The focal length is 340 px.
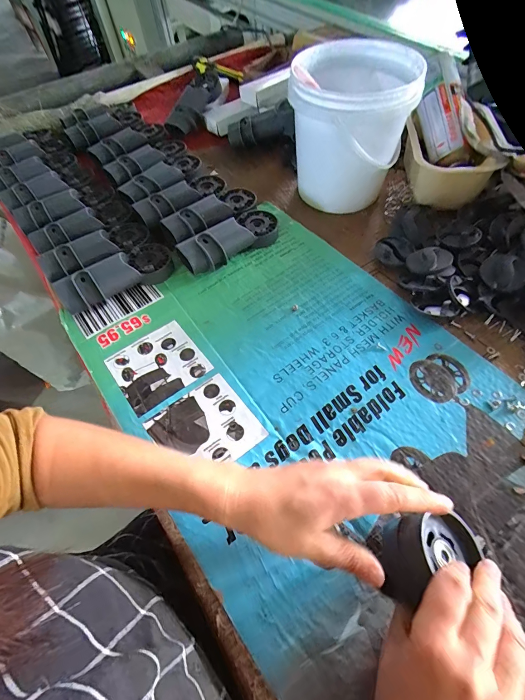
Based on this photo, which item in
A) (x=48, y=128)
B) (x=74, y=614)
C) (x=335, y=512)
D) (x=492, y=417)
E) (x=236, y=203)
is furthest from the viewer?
(x=48, y=128)

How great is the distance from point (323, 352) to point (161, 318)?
0.746ft

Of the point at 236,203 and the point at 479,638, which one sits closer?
the point at 479,638

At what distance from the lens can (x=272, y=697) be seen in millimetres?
259

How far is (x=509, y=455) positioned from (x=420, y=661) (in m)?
0.228

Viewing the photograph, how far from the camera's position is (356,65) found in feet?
1.779

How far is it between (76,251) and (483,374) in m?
0.572

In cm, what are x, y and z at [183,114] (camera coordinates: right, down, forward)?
(-16.4, -49.0, 70.4)

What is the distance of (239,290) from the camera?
1.592ft

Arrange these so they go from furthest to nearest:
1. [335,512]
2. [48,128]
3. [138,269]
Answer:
[48,128] > [138,269] > [335,512]

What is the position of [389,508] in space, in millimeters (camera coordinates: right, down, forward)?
(87, 109, 232)

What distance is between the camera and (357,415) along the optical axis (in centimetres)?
37.6

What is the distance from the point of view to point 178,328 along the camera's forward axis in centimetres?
45.2

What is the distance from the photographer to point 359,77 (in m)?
0.560

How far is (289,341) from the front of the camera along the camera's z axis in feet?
1.415

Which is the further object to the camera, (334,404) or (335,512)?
(334,404)

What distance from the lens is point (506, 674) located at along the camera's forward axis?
193mm

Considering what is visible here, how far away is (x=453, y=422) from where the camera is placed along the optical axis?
1.199 ft

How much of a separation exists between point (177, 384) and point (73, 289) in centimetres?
20.7

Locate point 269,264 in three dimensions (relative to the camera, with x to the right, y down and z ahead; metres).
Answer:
(0.010, -0.131, 0.515)

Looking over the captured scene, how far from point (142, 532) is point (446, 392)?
0.429m

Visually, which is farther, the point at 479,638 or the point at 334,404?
the point at 334,404

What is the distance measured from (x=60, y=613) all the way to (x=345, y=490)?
0.180 meters
